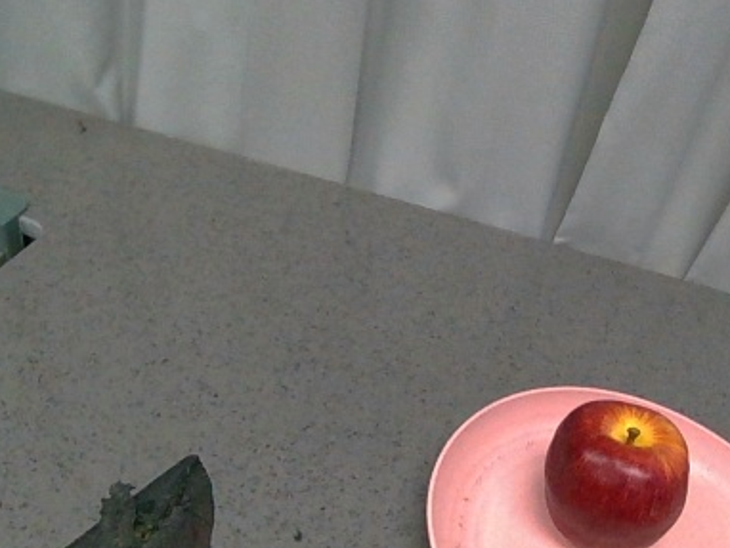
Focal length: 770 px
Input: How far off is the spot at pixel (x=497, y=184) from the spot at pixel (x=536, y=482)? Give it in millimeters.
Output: 323 mm
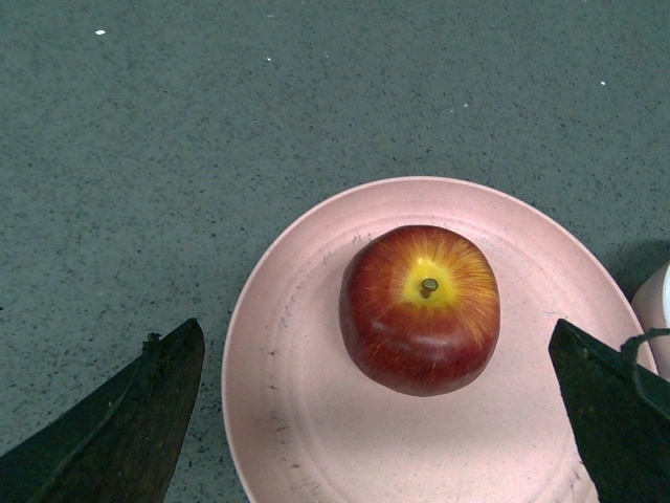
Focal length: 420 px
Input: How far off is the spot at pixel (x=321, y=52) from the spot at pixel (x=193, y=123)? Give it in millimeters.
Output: 122 mm
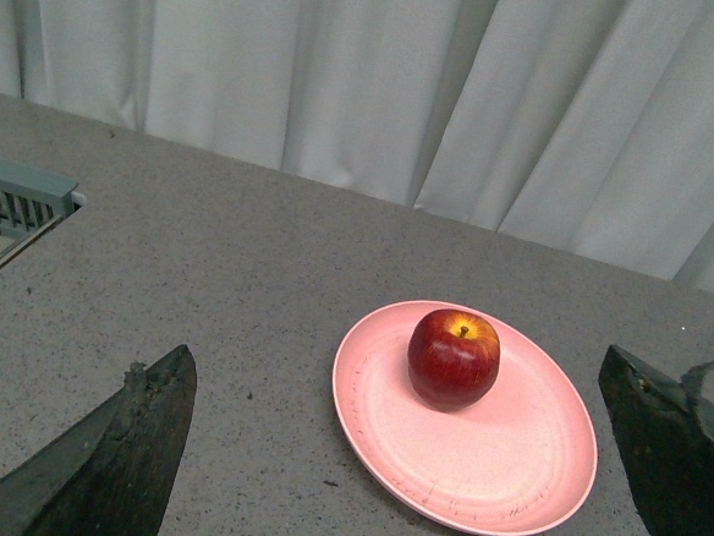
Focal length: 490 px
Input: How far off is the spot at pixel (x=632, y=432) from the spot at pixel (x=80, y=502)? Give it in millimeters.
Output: 91 mm
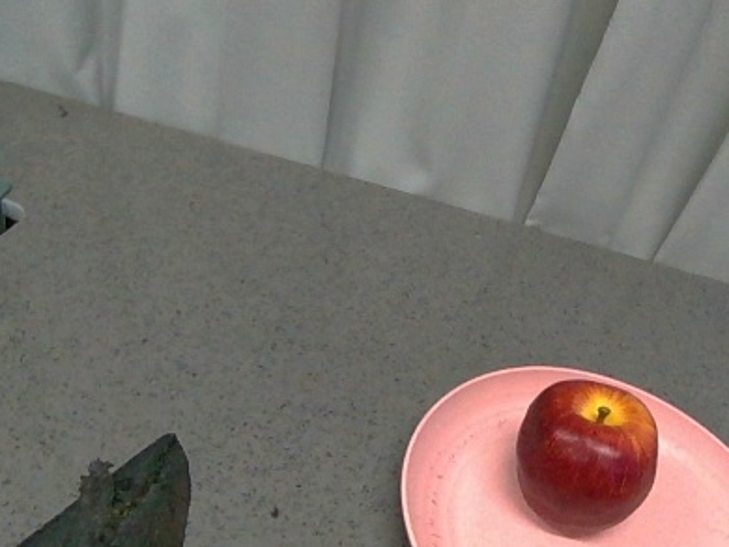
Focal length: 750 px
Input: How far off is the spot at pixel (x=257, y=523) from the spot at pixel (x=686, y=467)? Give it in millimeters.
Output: 267 mm
